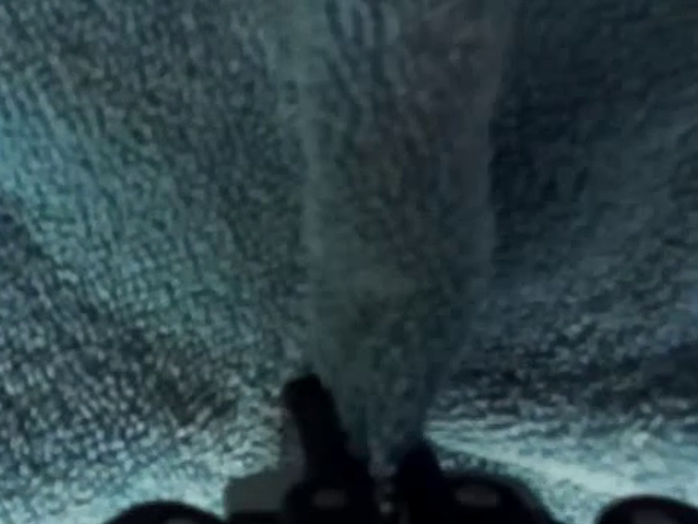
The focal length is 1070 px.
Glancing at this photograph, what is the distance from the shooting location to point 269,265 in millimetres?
151

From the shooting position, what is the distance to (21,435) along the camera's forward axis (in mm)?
148

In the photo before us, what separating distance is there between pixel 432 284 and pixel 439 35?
0.106 ft

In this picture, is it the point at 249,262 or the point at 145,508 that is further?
the point at 249,262

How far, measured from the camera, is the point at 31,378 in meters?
0.15

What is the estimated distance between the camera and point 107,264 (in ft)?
0.48

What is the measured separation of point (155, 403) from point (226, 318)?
1.6 centimetres

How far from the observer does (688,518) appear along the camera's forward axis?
0.420ft

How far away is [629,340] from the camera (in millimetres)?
163

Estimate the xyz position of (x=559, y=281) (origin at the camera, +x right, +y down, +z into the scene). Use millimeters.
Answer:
(29, 3, 160)

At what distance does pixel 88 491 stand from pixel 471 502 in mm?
56

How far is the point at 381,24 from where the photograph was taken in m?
0.14

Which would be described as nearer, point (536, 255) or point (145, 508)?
point (145, 508)

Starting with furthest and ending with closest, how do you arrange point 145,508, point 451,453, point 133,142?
point 451,453
point 133,142
point 145,508

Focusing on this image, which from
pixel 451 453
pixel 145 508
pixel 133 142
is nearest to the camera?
pixel 145 508

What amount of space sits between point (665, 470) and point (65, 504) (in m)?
0.09

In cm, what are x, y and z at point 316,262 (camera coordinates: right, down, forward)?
(-0.5, 0.0, 14.9)

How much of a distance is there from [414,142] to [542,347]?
0.126 ft

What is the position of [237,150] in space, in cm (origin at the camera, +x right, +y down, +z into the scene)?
(-1.5, -1.5, 14.6)

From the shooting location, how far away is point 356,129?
0.14 meters

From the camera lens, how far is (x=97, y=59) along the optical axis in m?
0.14

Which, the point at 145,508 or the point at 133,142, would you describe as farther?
the point at 133,142
